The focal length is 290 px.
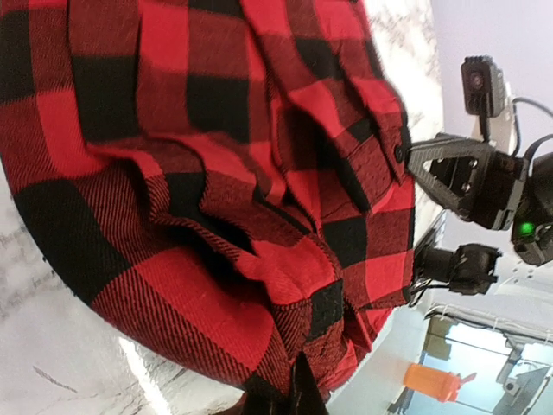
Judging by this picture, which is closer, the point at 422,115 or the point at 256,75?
the point at 256,75

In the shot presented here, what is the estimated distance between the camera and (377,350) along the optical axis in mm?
420

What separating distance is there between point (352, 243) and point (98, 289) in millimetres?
154

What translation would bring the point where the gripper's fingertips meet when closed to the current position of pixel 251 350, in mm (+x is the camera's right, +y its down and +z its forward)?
(-9, -16, -20)

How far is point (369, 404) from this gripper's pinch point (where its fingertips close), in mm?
524

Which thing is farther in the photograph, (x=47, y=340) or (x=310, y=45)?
(x=310, y=45)

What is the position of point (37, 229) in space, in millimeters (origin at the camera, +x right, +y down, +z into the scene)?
(-85, 6, 77)

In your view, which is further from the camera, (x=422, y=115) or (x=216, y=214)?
(x=422, y=115)

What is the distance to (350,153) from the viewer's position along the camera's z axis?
0.546 ft

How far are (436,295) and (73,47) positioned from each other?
33.53 inches

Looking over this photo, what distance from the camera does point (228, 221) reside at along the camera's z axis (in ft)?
0.350

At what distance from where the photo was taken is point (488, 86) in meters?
0.186

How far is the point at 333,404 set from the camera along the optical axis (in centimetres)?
33.5

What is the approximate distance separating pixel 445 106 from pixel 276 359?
651 millimetres

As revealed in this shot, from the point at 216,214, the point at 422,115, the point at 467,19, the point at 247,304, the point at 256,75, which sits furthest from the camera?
the point at 467,19

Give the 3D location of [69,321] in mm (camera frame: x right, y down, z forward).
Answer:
(-100, 51, 106)

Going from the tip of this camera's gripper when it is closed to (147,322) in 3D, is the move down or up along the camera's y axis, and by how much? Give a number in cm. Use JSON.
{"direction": "up", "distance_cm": 2.2}

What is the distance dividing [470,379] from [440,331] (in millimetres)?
2194

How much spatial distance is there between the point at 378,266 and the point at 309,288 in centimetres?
12.7

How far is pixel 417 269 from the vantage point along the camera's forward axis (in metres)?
0.486

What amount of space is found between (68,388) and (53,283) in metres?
0.060

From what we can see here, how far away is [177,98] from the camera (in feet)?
0.406

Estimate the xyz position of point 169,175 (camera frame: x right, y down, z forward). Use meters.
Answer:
(-0.040, -0.013, 0.098)

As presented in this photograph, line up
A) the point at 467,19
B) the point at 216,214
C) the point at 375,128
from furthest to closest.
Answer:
the point at 467,19 > the point at 375,128 > the point at 216,214

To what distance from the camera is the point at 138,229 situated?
9.0 cm

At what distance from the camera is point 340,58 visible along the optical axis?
18.9 centimetres

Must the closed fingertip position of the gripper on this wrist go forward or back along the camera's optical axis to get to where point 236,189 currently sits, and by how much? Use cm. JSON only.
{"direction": "forward", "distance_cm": 2.5}
